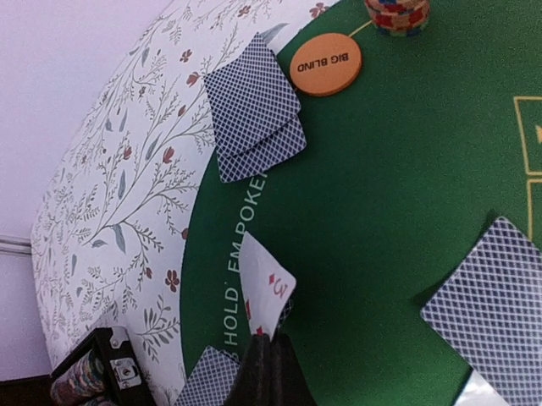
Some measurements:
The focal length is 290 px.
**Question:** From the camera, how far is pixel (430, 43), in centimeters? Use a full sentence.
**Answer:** The distance from the camera to pixel (430, 43) is 13.5 centimeters.

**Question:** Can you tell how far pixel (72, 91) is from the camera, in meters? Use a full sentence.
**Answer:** Pixel (72, 91) has a depth from the camera of 0.337 meters.

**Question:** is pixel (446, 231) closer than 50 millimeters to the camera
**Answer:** no

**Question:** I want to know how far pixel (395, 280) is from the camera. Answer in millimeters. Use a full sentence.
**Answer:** Pixel (395, 280) appears at a camera distance of 128 millimeters.

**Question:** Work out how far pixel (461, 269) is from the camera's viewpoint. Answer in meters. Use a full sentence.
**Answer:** Pixel (461, 269) has a depth from the camera of 0.112 meters.

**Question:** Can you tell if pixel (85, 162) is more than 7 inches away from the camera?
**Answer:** yes

